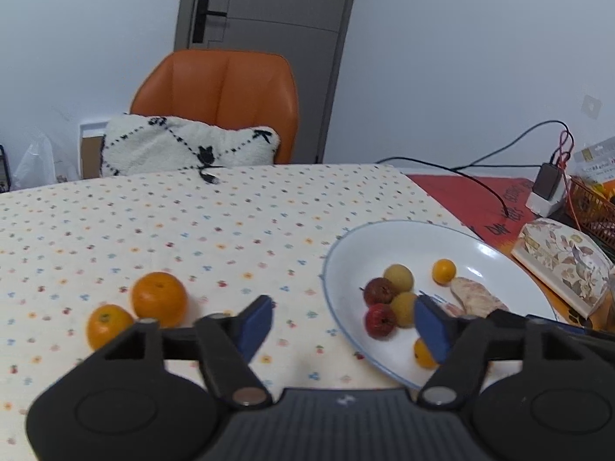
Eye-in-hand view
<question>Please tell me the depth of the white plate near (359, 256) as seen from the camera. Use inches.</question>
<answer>11.3 inches</answer>
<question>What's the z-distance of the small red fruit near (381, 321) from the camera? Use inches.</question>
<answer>9.0 inches</answer>
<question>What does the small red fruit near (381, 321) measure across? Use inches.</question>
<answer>1.0 inches</answer>
